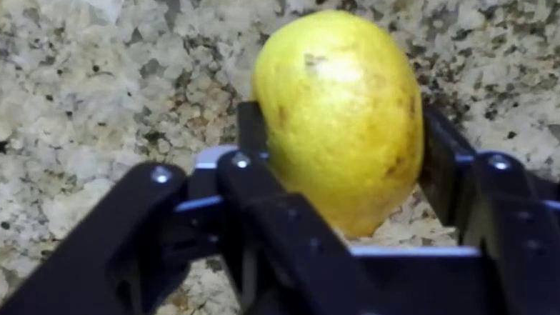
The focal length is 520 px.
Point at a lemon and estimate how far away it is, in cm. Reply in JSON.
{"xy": [335, 86], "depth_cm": 14.1}
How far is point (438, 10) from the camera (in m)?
0.23
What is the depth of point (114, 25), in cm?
22.0
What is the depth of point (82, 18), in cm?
21.8
